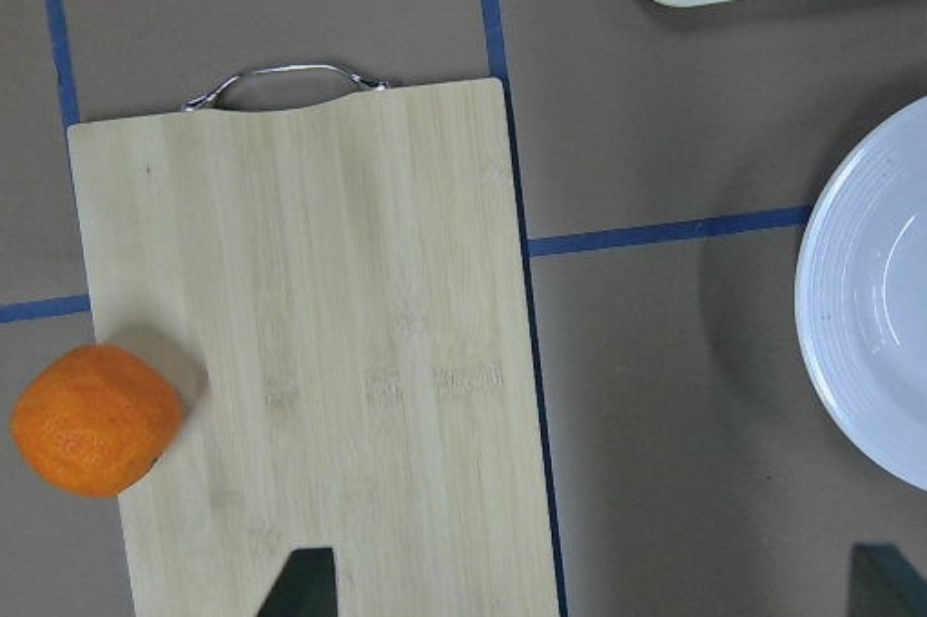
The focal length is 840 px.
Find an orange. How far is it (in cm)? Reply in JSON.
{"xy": [98, 420], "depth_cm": 41.6}
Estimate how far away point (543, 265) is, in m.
0.473
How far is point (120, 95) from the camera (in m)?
0.474
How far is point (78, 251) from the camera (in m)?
0.483
